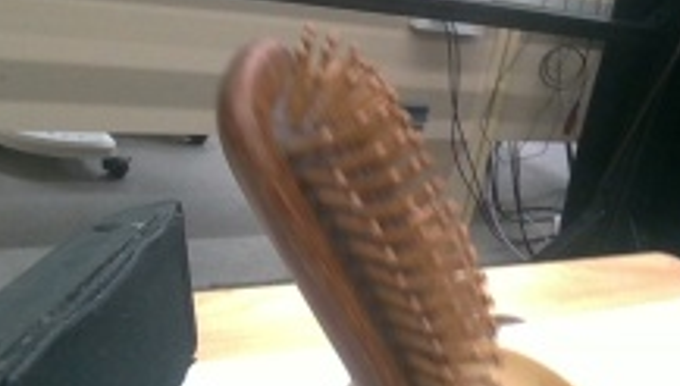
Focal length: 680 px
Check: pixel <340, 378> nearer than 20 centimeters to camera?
nope
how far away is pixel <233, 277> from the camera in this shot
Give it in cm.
156.7 centimeters
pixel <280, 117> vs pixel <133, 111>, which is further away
pixel <133, 111>
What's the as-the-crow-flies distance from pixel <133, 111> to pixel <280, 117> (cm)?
129.9 centimeters
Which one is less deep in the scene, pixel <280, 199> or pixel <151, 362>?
pixel <151, 362>
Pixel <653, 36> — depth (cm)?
126.2 centimeters
